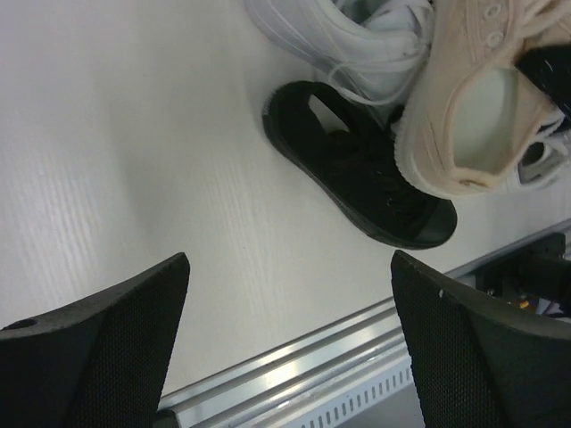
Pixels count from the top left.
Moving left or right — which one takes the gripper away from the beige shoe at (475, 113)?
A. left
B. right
A
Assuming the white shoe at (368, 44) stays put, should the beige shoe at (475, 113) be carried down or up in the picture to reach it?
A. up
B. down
A
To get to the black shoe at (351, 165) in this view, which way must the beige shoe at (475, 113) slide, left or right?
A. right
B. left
B
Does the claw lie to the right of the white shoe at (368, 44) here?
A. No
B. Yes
A
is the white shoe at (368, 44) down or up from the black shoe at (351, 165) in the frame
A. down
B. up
B
